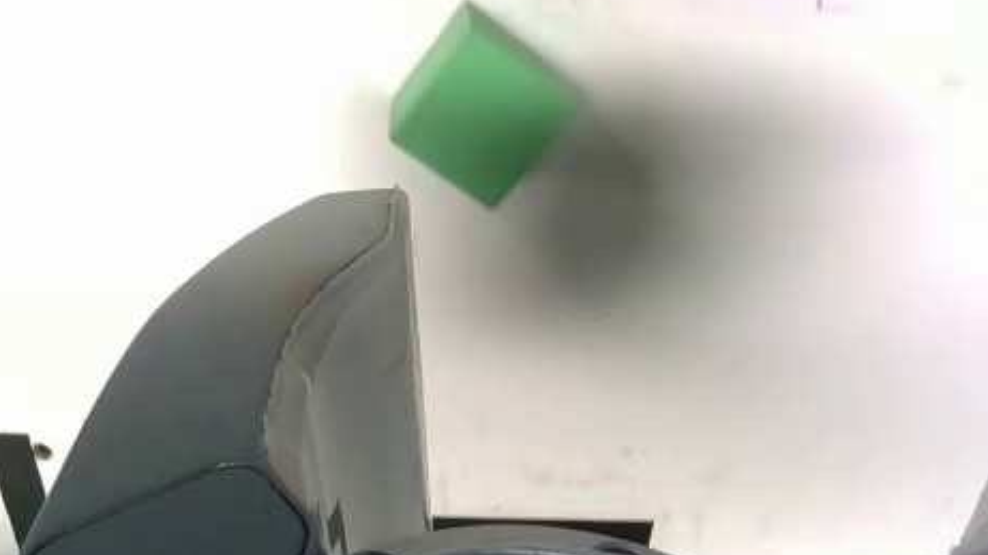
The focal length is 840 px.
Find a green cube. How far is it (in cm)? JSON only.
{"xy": [483, 108], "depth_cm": 23.7}
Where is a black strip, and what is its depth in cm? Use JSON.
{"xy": [7, 446], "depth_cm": 35.5}
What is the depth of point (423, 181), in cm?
29.1
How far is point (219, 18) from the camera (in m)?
0.27
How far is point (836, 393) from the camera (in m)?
0.33
